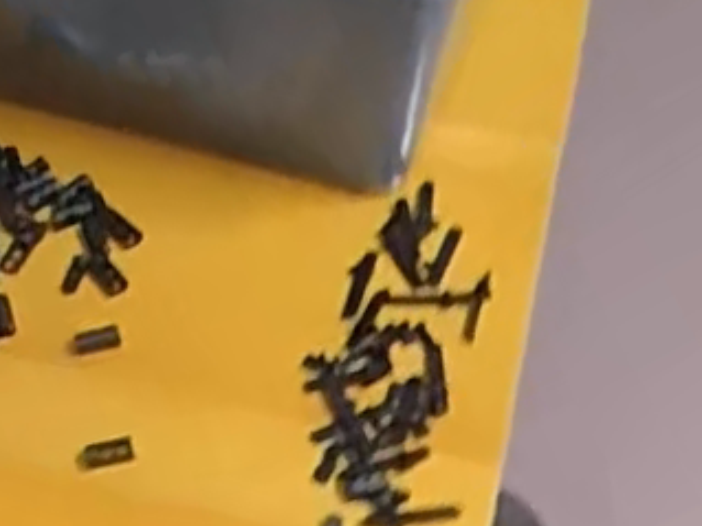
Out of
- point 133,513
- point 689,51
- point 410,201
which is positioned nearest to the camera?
point 133,513

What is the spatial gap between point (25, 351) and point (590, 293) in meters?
1.669

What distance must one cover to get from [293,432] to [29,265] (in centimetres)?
13.9

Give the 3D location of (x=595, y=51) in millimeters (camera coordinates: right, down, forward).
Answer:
(395, -341, 2135)

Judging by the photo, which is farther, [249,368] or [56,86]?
[56,86]

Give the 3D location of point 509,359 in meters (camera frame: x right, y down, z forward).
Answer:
(0.065, 0.040, 0.542)

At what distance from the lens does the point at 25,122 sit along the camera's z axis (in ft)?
2.012

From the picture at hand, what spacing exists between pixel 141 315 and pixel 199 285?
0.094 feet

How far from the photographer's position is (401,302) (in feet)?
1.798

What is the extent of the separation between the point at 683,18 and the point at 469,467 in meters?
1.697

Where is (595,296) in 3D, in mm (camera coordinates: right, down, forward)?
(393, 54, 2117)

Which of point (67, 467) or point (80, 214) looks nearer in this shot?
point (67, 467)

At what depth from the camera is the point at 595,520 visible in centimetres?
203.3

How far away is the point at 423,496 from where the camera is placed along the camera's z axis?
0.489 m

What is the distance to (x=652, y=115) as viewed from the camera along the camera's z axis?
81.68 inches

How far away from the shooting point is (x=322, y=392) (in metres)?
0.521

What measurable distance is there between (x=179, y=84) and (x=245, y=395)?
16.4 centimetres

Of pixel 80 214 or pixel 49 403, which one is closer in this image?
pixel 49 403

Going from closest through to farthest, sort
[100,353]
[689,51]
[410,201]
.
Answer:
[100,353] → [410,201] → [689,51]

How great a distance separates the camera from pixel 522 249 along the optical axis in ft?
1.873

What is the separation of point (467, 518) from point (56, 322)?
0.186m

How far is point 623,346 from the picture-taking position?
6.922ft

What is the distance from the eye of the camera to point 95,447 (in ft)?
1.626
